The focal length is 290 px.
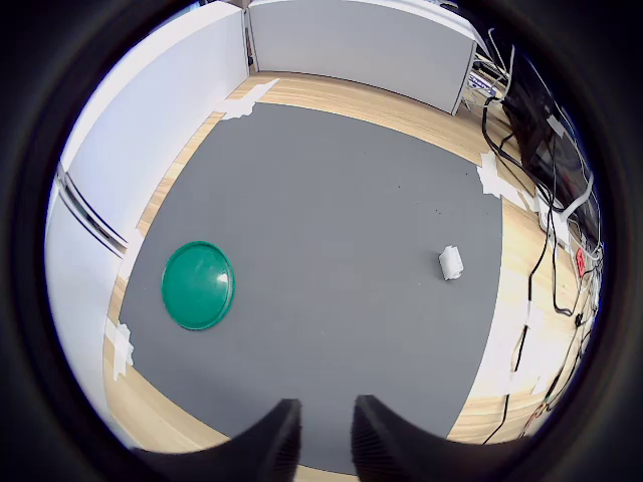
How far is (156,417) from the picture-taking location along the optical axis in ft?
0.611

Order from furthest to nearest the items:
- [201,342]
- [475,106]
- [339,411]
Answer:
[475,106], [201,342], [339,411]

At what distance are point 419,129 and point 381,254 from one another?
0.190m

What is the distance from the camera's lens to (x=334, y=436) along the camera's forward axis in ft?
0.640

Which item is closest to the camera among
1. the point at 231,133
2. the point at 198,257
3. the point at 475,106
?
the point at 198,257

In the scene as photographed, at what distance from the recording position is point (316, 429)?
0.199 m

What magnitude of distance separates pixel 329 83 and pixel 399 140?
0.154 metres

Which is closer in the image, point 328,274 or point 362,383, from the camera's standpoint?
point 362,383

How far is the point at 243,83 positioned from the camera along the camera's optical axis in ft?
1.213

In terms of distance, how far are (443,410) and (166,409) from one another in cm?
29.0

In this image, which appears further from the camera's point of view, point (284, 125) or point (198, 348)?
point (284, 125)

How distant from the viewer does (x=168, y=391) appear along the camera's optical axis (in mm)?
204

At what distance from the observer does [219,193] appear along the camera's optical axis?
285 mm

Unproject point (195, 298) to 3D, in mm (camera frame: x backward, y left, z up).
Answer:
(-240, 122, -47)

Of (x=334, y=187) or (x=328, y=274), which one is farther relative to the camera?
(x=334, y=187)

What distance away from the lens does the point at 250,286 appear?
248 mm

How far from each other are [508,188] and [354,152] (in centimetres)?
22.2

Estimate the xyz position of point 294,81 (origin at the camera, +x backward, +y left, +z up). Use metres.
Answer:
(-0.363, 0.046, 0.262)

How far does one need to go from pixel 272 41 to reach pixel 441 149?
1.005 ft

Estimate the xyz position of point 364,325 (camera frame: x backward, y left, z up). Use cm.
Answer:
(-23.4, -3.4, -6.5)

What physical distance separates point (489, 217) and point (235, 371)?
1.026ft

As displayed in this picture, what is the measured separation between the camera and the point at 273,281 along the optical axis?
0.249m

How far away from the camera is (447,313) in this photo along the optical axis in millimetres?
235
